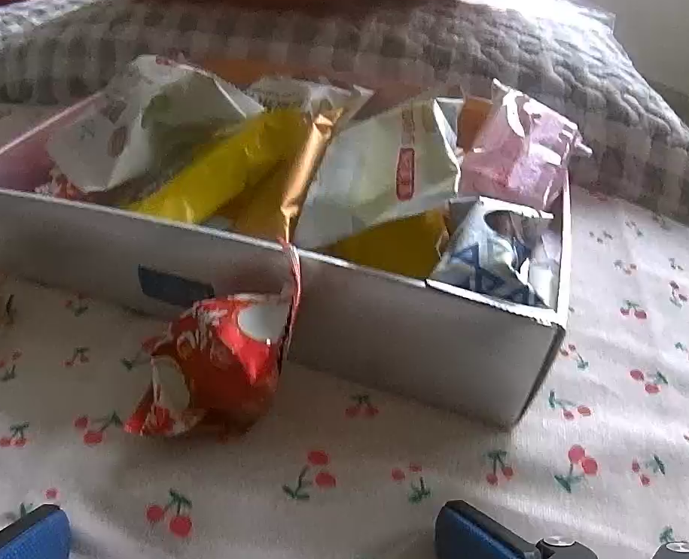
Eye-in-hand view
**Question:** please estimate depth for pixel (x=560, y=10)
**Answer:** 57.0 cm

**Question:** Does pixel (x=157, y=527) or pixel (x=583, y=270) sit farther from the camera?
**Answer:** pixel (x=583, y=270)

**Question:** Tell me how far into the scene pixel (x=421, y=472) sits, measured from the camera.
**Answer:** 16.0 cm

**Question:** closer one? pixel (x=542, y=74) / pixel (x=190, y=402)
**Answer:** pixel (x=190, y=402)

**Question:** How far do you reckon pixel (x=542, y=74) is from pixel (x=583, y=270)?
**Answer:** 15.2 cm

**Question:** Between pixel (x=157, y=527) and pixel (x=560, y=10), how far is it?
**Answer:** 65.8 cm

